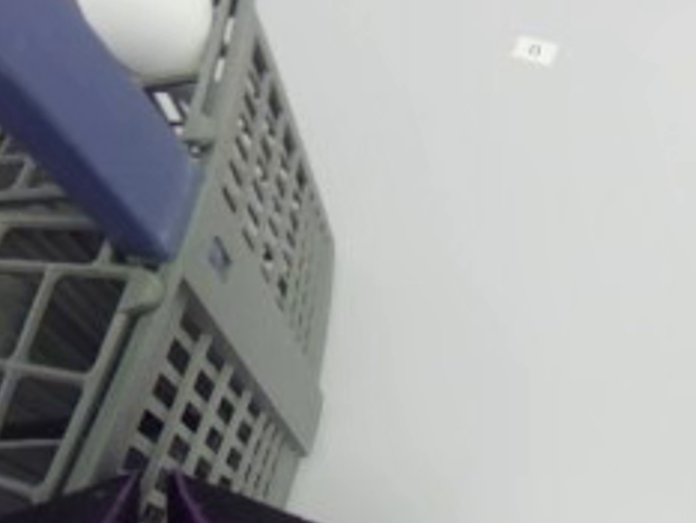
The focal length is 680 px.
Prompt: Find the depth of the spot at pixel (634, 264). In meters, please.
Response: 0.225 m

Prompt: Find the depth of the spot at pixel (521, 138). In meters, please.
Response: 0.261 m

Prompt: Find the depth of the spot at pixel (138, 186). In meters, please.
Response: 0.098 m

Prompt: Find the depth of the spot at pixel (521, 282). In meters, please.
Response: 0.229 m

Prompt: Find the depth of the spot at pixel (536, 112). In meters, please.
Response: 0.267 m

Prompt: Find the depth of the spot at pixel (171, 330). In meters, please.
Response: 0.106 m

